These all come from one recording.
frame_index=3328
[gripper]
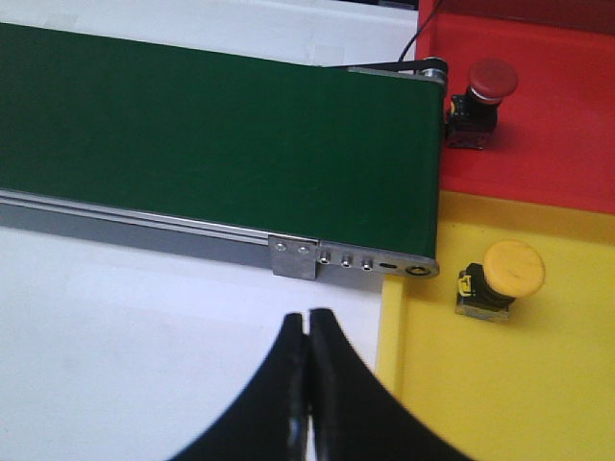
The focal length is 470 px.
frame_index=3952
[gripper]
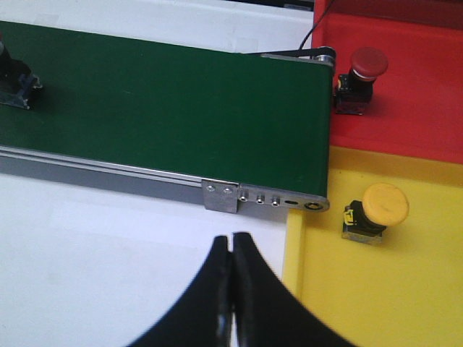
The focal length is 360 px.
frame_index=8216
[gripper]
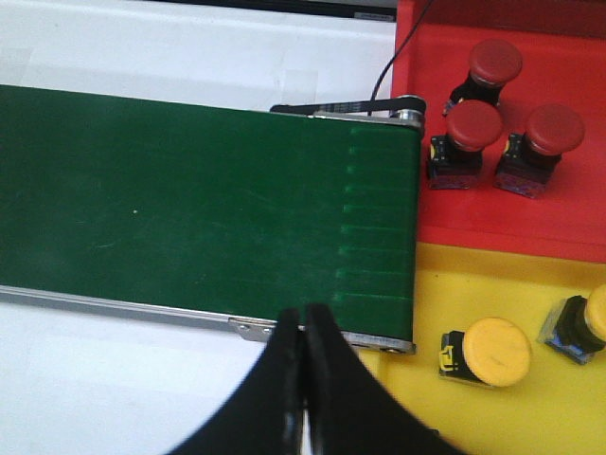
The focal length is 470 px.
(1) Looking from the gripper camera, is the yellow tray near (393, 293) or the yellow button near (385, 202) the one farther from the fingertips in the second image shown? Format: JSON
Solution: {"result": "yellow tray"}
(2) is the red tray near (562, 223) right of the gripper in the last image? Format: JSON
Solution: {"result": true}
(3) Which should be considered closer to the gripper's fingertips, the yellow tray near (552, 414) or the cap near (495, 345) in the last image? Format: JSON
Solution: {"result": "cap"}
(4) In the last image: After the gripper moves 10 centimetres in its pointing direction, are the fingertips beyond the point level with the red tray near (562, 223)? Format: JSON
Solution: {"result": false}
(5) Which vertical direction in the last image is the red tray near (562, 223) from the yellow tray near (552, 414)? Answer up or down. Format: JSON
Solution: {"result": "up"}
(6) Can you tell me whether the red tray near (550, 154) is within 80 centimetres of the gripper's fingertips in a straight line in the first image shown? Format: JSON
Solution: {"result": true}
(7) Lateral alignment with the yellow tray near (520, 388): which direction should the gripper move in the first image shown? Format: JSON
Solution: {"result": "right"}
